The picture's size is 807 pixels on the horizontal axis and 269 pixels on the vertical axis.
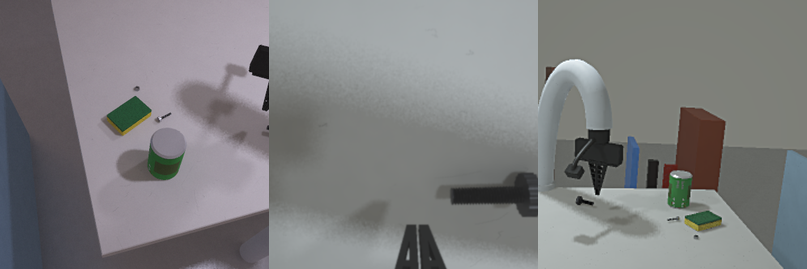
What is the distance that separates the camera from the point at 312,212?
22.3cm

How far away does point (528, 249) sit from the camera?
24.8cm

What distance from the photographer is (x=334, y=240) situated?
24.2 cm

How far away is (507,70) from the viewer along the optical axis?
16.0cm

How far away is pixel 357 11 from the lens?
0.470 ft

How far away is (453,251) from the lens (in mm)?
250

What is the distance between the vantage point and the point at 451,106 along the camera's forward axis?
17.1 cm

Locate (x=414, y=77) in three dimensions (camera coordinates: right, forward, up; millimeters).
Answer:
(6, 161, 31)

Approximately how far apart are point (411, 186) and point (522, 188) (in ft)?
0.241

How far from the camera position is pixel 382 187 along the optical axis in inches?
8.17

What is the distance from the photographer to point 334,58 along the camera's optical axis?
0.156 meters

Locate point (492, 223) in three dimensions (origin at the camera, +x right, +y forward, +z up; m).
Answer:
(0.070, 0.229, -0.071)

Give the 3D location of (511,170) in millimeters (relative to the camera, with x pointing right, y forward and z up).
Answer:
(73, 198, -25)
